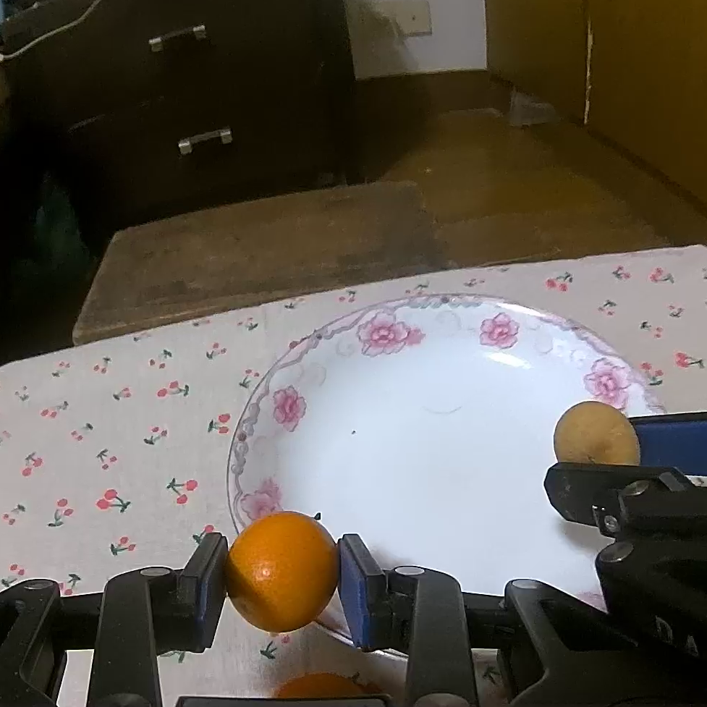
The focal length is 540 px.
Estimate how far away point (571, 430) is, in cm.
15.0
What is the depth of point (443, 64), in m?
1.104
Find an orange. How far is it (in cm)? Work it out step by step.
Location: (281, 562)
Edges: (281, 511), (281, 632)
Span in pixels = 632 - 511 = 121 px
Real span ~ 3.3 cm
Distance = focal length * real span / span in pixels = 540 * 3.3 / 121 = 14.7 cm
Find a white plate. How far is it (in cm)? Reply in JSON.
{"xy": [409, 422], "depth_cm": 24.9}
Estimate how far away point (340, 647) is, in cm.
18.9
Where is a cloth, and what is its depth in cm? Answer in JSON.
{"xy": [76, 468], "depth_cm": 27.9}
